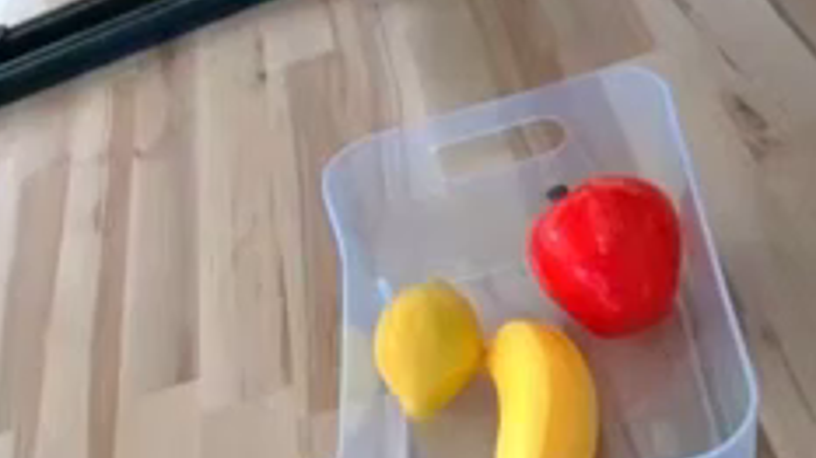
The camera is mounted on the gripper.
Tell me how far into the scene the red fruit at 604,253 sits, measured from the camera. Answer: around 43.4cm
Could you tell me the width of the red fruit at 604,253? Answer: around 5.9cm
